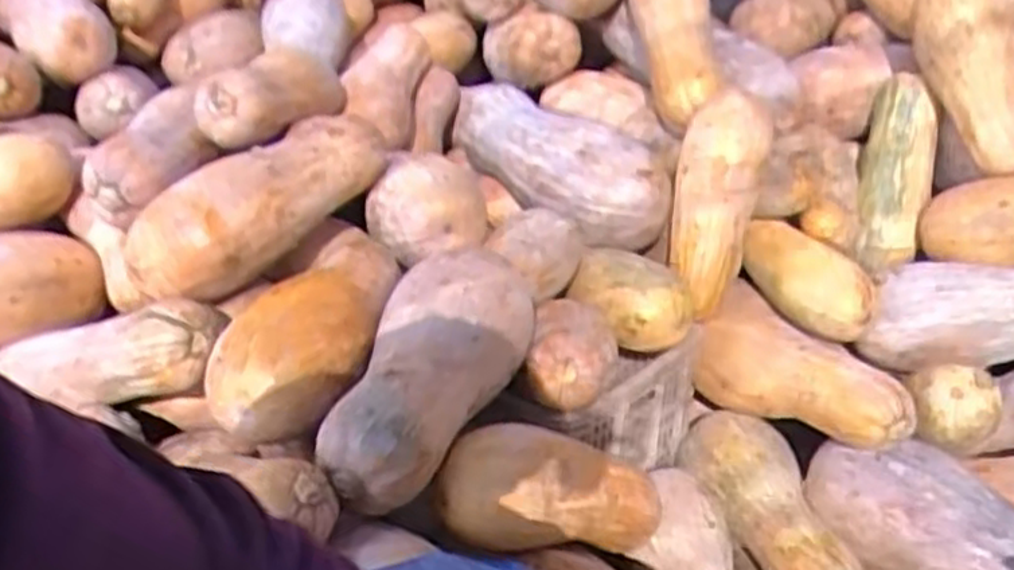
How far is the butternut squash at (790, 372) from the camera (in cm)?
127.8
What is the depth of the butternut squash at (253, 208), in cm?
116.5
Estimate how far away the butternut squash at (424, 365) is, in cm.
99.1
